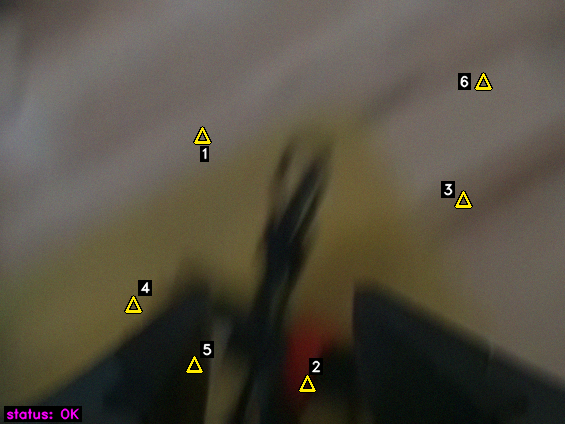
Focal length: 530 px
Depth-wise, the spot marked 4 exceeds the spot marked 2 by 6cm.
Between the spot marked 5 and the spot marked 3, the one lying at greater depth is the spot marked 3.
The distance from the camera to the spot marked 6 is 24cm.
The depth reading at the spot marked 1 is 27cm.
